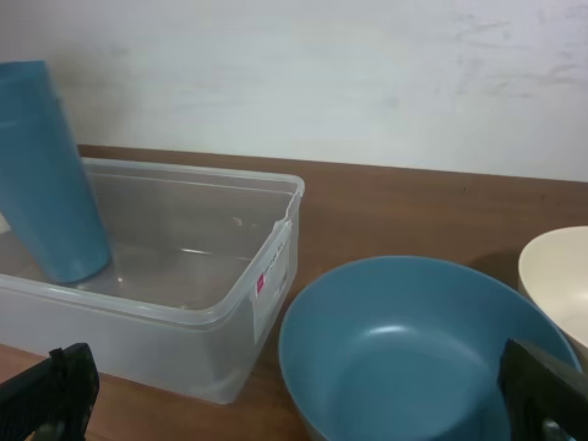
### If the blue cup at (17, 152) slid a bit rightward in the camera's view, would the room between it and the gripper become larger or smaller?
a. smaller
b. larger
a. smaller

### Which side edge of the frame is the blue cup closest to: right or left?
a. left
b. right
a. left

